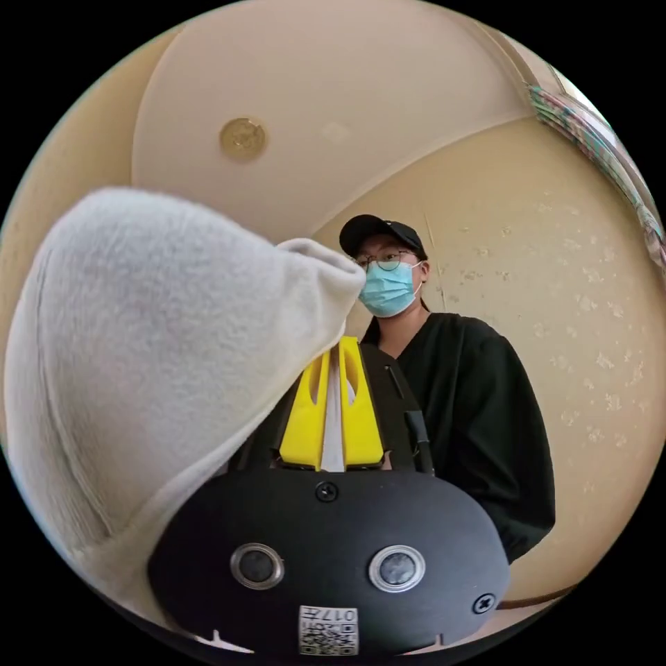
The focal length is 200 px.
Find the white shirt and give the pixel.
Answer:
(159, 347)

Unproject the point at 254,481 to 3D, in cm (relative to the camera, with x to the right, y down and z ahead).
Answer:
(-2.4, 4.2, 4.7)

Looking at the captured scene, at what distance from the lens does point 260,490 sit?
45 millimetres

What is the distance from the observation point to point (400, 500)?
0.042m

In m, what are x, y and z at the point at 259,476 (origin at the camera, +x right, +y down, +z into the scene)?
(-0.023, 0.041, 0.049)

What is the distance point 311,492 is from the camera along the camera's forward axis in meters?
0.045

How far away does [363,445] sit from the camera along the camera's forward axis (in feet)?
0.212

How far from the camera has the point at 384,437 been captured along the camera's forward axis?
6.7cm

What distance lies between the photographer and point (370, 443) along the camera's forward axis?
0.214ft

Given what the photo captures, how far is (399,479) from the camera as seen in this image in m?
0.047

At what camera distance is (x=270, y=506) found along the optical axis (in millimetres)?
41
